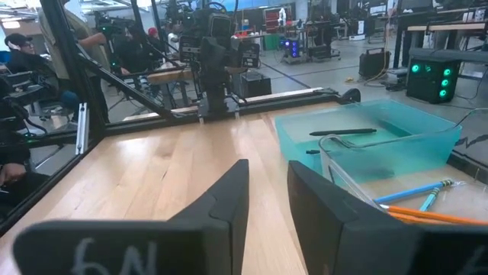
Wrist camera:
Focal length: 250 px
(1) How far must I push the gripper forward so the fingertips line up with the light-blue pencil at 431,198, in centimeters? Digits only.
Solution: 17.9
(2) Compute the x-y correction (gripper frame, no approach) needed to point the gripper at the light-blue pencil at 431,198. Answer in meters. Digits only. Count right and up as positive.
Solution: [0.238, -0.134]
